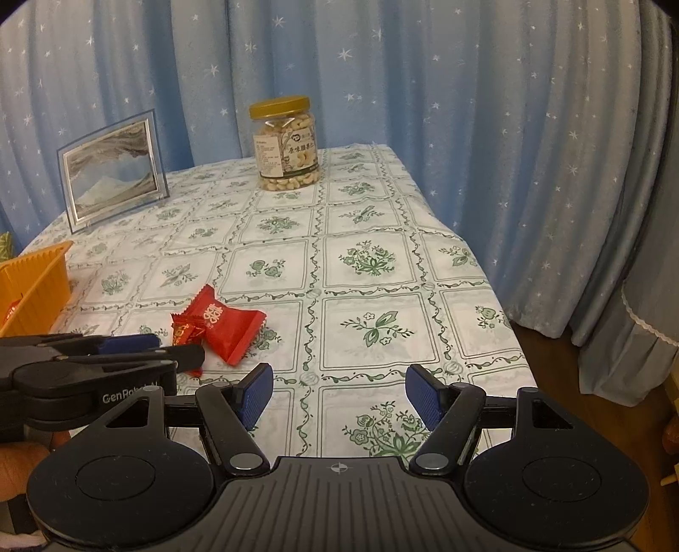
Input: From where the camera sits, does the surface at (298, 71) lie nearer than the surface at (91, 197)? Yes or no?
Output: no
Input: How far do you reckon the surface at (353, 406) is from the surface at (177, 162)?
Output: 76.4 cm
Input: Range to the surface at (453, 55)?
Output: 55.2 cm
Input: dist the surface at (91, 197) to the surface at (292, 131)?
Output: 38.6 cm
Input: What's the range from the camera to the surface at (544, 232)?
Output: 89.0 cm
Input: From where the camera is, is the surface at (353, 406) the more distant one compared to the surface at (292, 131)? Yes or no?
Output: no
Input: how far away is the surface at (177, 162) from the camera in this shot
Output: 68.4 cm
